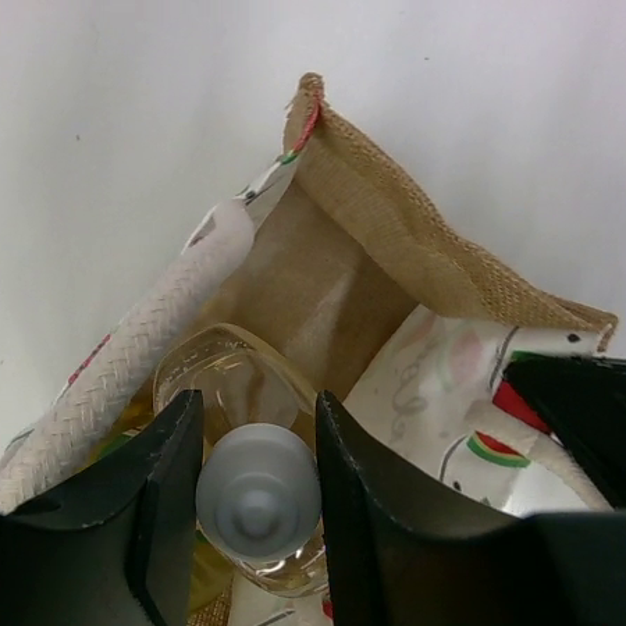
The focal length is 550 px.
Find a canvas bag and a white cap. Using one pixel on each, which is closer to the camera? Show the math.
Canvas bag: at (331, 239), depth ≈ 31.8 cm
White cap: at (256, 486), depth ≈ 11.7 cm
Depths: 11.7 < 31.8
Answer: white cap
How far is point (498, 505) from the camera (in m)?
0.19
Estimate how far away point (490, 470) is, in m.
0.20
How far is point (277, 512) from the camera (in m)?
0.12
